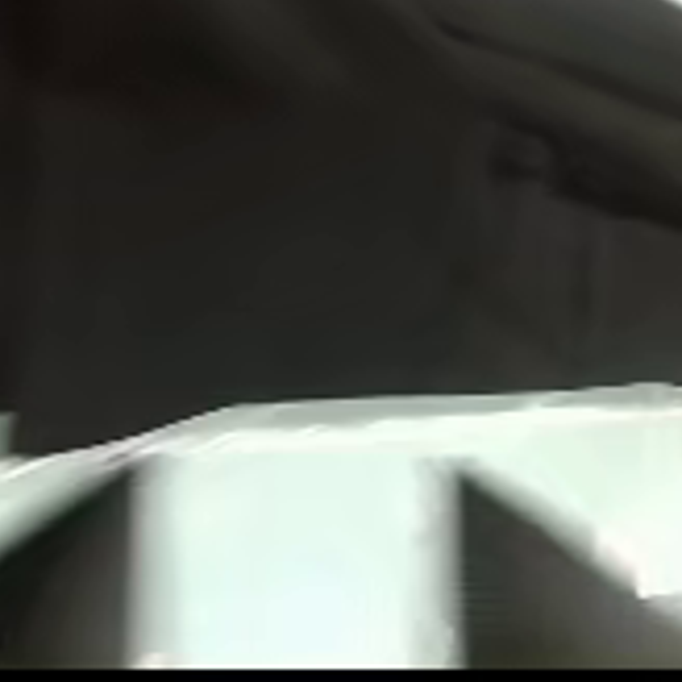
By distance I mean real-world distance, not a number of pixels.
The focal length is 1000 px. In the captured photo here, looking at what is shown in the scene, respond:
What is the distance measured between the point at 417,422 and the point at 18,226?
0.575 ft

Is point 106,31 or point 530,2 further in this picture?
point 530,2

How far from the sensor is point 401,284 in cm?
36.5

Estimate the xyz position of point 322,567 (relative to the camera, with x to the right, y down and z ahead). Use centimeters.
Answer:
(-0.7, 8.2, 36.0)

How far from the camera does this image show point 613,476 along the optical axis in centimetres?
47.7

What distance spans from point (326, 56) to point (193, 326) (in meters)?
0.099

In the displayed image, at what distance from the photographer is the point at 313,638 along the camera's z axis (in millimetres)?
363

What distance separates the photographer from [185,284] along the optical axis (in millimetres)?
303

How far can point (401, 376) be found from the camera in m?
0.372

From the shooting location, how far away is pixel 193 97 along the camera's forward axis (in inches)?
11.61

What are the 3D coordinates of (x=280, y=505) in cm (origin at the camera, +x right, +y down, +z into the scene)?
(-2.1, 5.6, 34.2)

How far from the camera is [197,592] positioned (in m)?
0.324

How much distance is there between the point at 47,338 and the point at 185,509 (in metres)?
0.074

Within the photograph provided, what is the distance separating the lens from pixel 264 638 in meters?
0.347

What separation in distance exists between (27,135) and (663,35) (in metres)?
0.298

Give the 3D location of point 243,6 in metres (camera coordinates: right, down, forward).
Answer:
(-0.029, -0.101, 0.300)

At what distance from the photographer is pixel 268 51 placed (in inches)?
12.19

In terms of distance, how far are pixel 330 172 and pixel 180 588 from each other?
145 millimetres

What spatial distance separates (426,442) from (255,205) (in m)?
0.123
